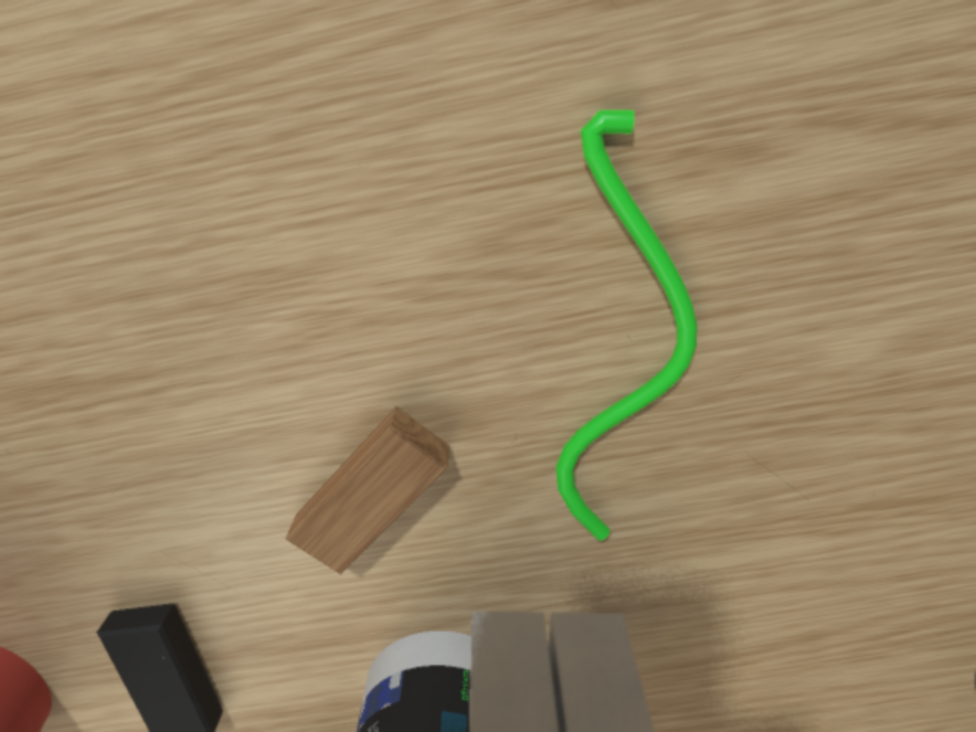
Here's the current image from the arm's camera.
Does the direction the gripper faces take it within 5 cm of the block seen at (369, 491)? Format: JSON
=> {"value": false}
Shift needed to aim at point (671, 256), excluding any forward motion? Answer in centimeters. Format: JSON Count right and up as positive.
=> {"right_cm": 4.5, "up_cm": 2.3}
Report fingertip-to-block seen at (160, 668) range. Answer in centimeters. Format: JSON
=> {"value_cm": 20.0}
How does the arm need to move the fingertips, in the gripper frame, to reach point (109, 165)? Answer in centimeters. Format: JSON Use signs: + is right and up and forward.
=> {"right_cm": -10.5, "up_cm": 4.7, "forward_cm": 11.5}
How far left/right must the TCP travel to sit in line with point (131, 423)? Answer in centimeters. Format: JSON Count right as positive.
=> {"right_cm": -11.6}
